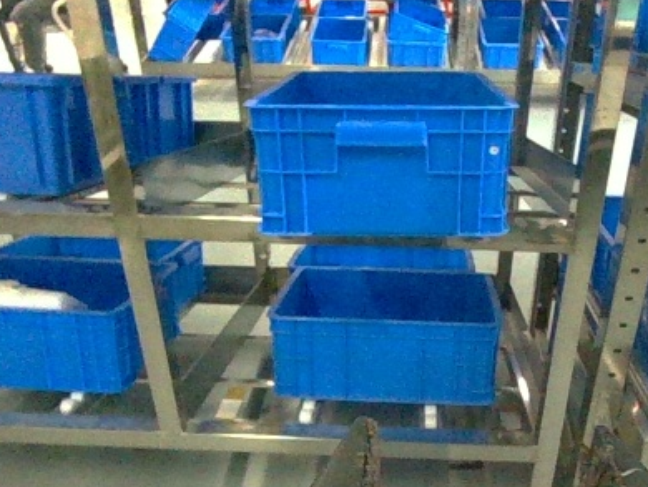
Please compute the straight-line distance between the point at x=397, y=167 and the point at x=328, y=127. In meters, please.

0.094 m

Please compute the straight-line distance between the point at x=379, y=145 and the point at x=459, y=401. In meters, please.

0.617 m

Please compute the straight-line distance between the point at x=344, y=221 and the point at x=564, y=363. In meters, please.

0.435 m

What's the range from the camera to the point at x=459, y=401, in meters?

1.207 m

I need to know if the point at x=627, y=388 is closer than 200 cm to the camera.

yes

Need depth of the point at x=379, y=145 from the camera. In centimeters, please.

78.3 cm

